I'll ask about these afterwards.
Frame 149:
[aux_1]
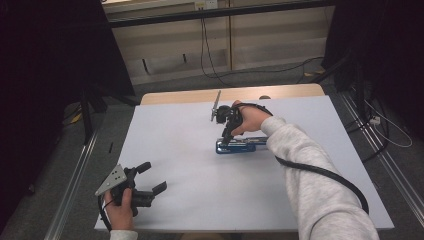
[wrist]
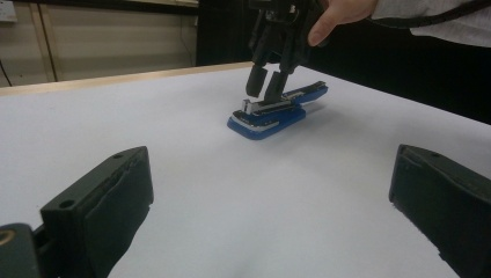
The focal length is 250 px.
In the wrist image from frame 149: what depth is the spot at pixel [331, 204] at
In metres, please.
0.234

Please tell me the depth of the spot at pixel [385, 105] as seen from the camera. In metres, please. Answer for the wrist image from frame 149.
0.528

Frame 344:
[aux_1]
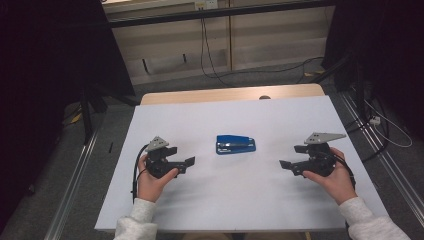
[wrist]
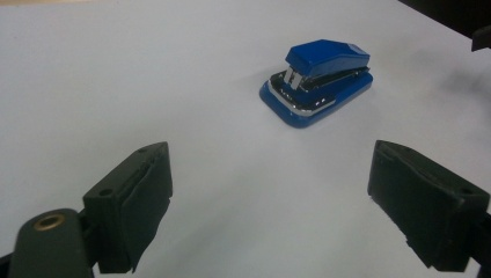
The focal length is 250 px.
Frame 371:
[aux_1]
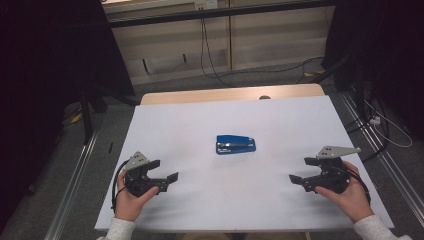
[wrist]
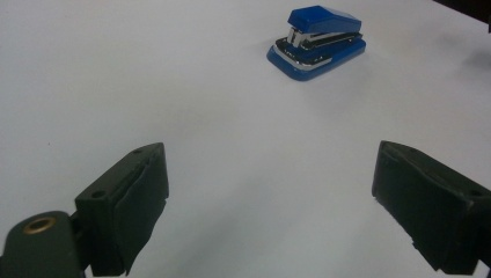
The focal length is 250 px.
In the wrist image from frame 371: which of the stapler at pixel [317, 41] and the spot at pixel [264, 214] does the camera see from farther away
stapler at pixel [317, 41]

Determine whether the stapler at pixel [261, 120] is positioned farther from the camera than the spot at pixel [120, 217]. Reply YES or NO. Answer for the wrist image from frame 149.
YES.

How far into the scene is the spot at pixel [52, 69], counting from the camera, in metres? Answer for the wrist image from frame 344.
0.206

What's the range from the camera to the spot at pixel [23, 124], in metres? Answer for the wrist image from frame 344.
0.171

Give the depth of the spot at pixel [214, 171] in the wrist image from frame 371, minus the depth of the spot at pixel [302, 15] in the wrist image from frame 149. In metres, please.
-0.105

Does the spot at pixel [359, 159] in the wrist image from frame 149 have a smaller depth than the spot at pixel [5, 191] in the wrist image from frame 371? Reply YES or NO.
NO.

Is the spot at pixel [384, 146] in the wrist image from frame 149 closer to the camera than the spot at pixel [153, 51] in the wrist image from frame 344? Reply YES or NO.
NO.

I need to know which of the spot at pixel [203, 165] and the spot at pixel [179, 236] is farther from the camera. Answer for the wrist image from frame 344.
spot at pixel [203, 165]

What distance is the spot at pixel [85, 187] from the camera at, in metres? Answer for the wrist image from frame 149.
0.063

